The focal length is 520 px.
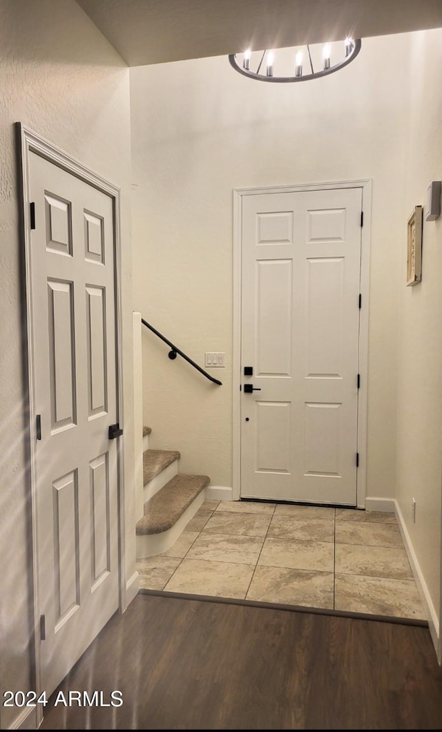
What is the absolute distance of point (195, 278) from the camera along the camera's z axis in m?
4.01

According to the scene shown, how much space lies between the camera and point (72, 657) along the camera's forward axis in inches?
80.4

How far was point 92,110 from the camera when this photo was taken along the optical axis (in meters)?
2.11

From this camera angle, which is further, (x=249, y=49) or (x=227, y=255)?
(x=227, y=255)

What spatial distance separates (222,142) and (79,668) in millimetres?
3430

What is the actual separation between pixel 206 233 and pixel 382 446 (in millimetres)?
2051

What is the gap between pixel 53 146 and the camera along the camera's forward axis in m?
1.82

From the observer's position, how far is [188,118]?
3.95 m

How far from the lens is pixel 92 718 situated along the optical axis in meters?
1.80

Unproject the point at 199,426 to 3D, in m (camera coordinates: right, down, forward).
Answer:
(-0.16, 0.47, 4.09)

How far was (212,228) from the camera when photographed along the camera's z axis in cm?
395

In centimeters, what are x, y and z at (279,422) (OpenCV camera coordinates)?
(44, 43, 395)

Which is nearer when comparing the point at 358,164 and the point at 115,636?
the point at 115,636

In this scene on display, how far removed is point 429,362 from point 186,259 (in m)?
2.15

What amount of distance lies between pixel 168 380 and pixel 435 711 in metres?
2.79

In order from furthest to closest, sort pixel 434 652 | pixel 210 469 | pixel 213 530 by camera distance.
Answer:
pixel 210 469, pixel 213 530, pixel 434 652

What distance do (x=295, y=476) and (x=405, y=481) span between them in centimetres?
89

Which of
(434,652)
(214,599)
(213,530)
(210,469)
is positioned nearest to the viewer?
(434,652)

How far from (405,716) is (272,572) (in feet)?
3.68

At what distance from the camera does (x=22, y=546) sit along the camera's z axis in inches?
66.6

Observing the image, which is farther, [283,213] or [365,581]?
[283,213]

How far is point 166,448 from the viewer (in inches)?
165

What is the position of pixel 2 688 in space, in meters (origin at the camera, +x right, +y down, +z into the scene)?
(-0.66, 0.97, 1.58)
